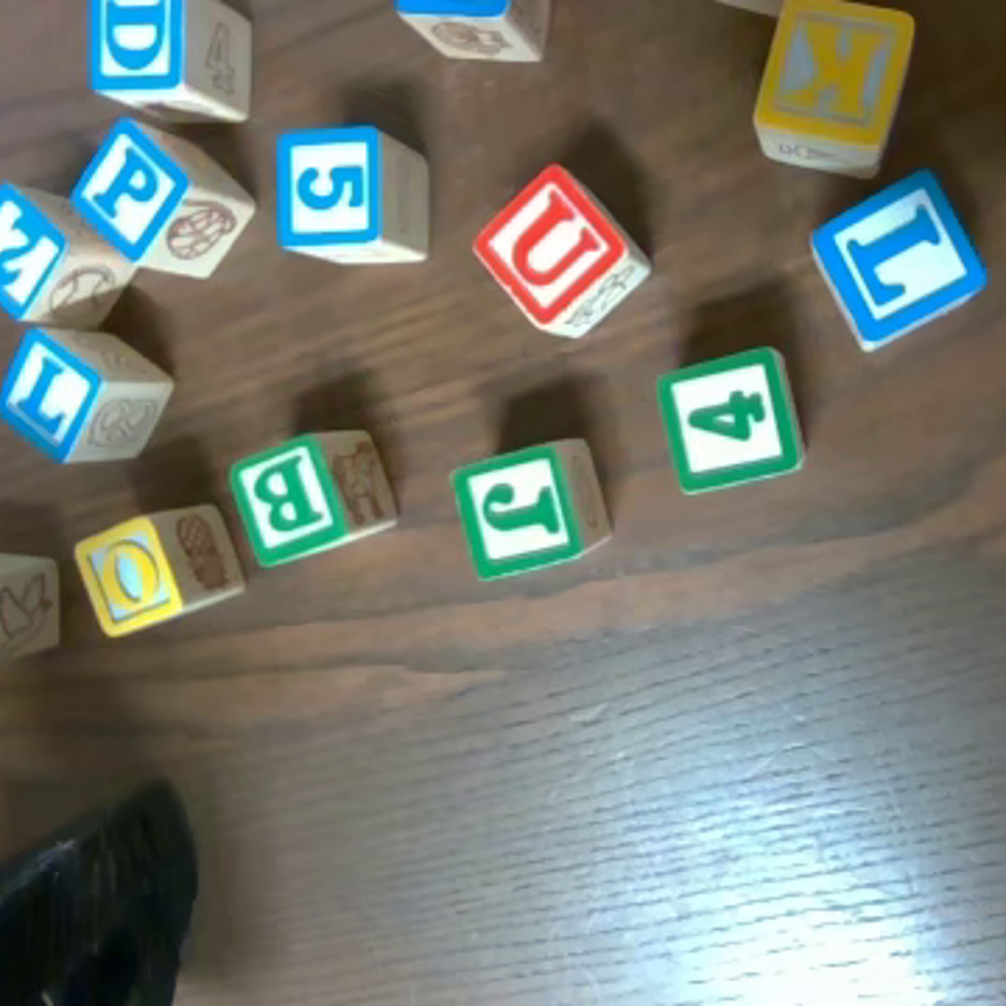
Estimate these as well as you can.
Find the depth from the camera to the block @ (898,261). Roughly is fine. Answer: 21 cm.
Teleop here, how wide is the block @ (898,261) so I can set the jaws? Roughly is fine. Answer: Roughly 3 cm.
